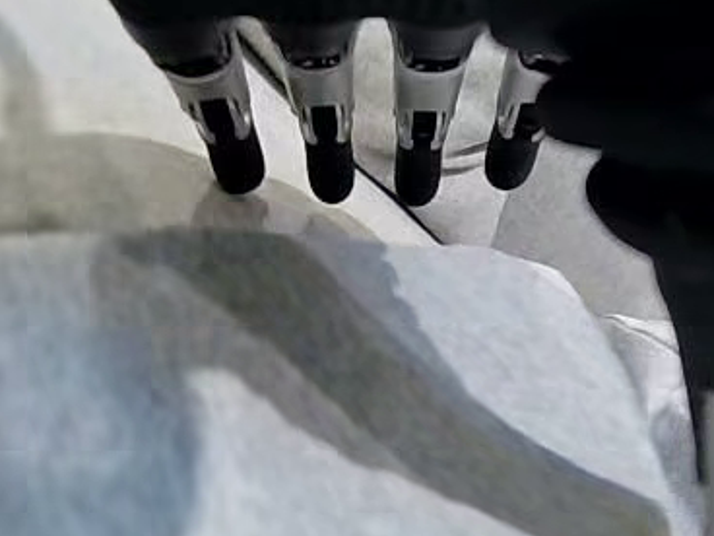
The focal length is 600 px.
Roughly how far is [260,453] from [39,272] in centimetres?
4.4

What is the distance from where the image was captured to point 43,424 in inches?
3.31

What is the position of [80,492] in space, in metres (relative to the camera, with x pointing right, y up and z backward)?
(-0.035, -0.029, -0.080)

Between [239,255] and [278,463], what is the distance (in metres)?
0.051

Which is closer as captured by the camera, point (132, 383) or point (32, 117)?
point (132, 383)

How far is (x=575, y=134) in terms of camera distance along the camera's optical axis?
0.063m

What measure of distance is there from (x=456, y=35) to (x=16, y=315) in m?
0.088

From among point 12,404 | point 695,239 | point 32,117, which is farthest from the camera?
point 32,117

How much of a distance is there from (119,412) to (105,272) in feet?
0.085

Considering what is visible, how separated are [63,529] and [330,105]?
0.121 m

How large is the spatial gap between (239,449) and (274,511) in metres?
0.011

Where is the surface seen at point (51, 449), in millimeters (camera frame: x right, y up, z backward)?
(-40, -24, -82)

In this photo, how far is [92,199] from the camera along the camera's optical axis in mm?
137

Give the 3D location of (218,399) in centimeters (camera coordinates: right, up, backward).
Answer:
(-2.3, -2.2, -10.0)

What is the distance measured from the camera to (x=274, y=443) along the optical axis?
0.099m

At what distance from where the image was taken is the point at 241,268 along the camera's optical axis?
0.423 feet

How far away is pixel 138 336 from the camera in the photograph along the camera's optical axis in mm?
101

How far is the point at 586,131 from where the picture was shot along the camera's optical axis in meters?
0.060

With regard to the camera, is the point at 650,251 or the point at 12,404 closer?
the point at 650,251

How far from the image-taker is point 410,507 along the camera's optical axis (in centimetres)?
10.2

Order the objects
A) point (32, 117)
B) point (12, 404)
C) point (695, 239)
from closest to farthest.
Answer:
1. point (695, 239)
2. point (12, 404)
3. point (32, 117)

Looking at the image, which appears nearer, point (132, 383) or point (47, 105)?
point (132, 383)

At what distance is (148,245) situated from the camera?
4.55 inches
